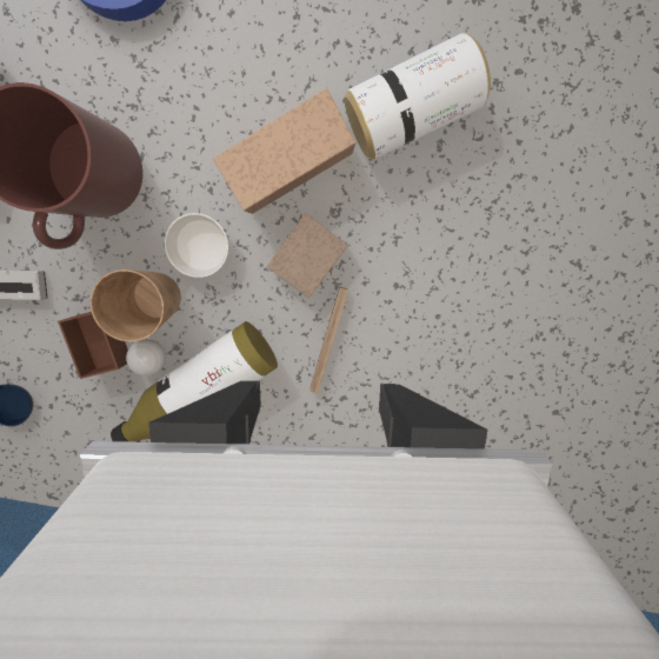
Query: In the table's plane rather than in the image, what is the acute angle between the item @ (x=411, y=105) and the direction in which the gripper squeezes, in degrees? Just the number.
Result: 26
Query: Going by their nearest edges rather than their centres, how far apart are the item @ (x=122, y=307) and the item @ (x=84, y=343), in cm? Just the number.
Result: 2.2
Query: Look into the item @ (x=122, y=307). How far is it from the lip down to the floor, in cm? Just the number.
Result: 7.5
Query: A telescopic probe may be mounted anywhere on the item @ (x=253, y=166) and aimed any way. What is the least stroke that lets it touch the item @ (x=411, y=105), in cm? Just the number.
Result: 0.9
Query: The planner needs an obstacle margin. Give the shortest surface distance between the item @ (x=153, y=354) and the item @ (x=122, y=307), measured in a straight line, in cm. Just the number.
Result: 1.8
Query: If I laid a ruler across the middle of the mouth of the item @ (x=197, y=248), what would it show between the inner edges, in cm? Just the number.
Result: 6.2
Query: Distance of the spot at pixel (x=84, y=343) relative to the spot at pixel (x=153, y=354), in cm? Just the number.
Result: 9.1
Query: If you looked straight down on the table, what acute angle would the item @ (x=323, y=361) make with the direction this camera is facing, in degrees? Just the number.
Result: 20
